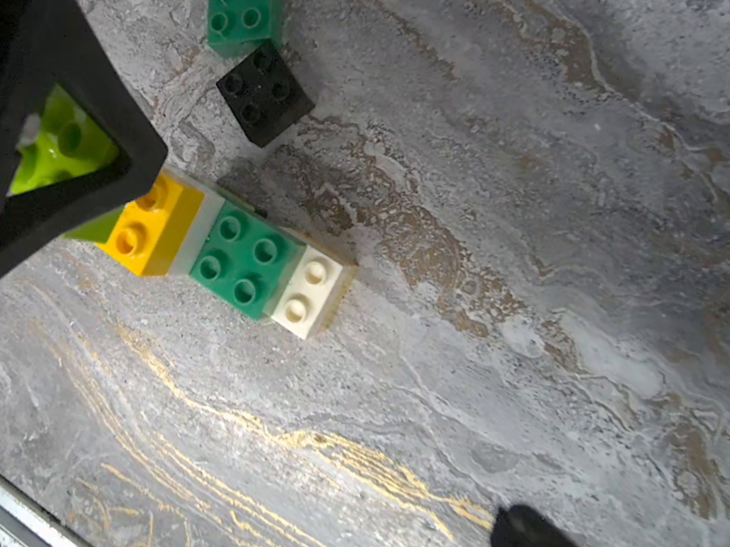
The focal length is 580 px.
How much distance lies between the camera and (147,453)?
28.0 cm

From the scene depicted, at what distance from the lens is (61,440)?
11.27 inches

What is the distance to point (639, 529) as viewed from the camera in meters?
0.253

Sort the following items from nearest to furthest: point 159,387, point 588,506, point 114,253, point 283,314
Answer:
1. point 114,253
2. point 283,314
3. point 588,506
4. point 159,387

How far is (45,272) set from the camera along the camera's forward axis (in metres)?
0.285

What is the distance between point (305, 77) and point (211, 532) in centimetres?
20.7

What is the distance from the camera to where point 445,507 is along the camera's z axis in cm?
26.2

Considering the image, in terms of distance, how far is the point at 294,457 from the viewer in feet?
0.887

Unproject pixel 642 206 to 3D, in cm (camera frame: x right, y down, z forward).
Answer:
(10.1, -2.6, 25.3)

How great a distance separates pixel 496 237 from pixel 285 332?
0.099m

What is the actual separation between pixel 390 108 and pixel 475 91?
0.035m

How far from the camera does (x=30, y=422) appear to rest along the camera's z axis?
0.289 metres

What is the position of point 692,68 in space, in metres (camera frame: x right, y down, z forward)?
(0.120, -0.075, 0.251)

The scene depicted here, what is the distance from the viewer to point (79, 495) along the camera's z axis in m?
0.285

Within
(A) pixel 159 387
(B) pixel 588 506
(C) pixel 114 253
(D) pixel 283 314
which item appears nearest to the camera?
(C) pixel 114 253

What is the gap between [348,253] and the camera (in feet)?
0.877

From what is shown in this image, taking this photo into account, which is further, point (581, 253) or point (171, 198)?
point (581, 253)

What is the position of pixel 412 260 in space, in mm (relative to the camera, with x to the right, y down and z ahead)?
(17, -6, 264)

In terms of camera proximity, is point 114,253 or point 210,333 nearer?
point 114,253

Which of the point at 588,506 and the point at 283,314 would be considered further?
the point at 588,506

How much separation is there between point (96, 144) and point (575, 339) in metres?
0.196

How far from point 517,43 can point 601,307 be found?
10.5 cm
